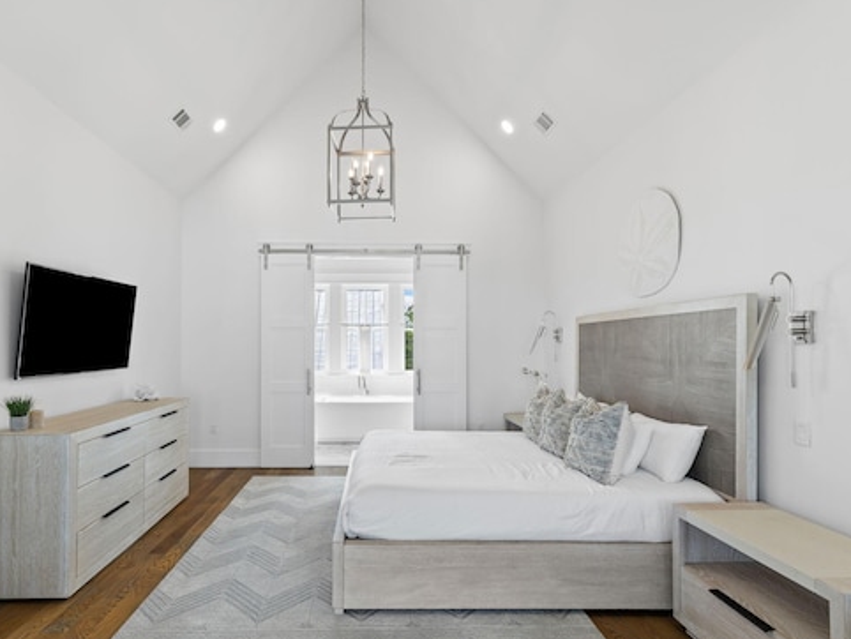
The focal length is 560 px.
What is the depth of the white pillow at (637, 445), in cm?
307.4
